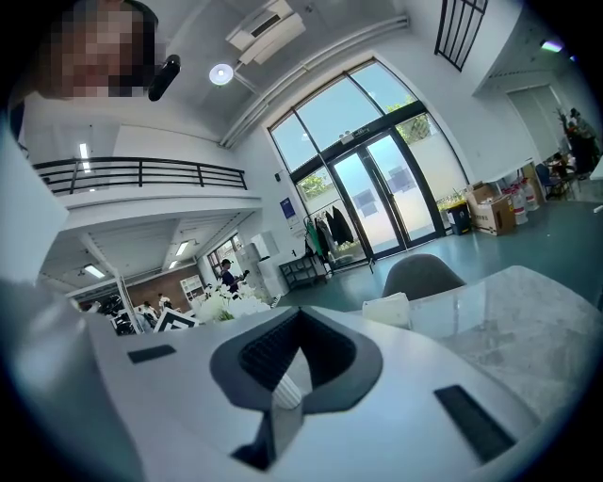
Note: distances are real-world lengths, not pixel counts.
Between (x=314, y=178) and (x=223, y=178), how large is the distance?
7.860 feet

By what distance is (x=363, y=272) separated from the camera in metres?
2.678

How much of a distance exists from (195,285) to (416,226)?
8.194 m

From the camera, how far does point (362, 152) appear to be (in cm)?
274.8

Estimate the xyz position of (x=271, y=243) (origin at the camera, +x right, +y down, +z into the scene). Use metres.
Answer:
(-0.804, 0.180, 3.869)

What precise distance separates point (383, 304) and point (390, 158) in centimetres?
327.9

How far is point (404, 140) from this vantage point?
227.1 centimetres

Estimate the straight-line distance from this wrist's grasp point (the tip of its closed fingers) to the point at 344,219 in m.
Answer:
2.824

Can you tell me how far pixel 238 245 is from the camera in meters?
5.104

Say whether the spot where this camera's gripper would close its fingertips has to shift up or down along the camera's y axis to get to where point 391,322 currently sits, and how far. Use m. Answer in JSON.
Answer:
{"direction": "down", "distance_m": 0.194}

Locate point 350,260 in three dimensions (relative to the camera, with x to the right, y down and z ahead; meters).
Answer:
(1.212, 0.570, 3.313)

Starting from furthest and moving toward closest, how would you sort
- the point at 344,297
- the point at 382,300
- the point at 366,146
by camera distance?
the point at 366,146 > the point at 344,297 > the point at 382,300

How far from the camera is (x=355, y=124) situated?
265.1 cm

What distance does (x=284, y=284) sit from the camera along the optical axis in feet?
11.484

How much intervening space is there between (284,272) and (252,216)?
192.7 cm

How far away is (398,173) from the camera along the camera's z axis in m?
2.499

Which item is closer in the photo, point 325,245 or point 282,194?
point 325,245

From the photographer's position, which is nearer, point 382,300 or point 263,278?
point 382,300

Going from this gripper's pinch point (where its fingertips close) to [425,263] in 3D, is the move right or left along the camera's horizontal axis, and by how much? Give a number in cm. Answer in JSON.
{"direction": "right", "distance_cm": 60.2}

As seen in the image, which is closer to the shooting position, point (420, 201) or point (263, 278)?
point (420, 201)

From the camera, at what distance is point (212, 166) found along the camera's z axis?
3090 millimetres

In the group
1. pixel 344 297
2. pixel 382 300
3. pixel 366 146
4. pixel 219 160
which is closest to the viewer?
pixel 382 300

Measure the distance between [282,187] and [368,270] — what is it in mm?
2789

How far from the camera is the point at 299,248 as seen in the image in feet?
11.606

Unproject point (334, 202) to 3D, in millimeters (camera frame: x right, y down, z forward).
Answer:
(762, -764, 3094)

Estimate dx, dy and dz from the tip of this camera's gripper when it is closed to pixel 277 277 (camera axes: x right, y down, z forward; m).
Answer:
(-0.580, 0.960, 3.347)

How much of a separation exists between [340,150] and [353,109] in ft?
3.697
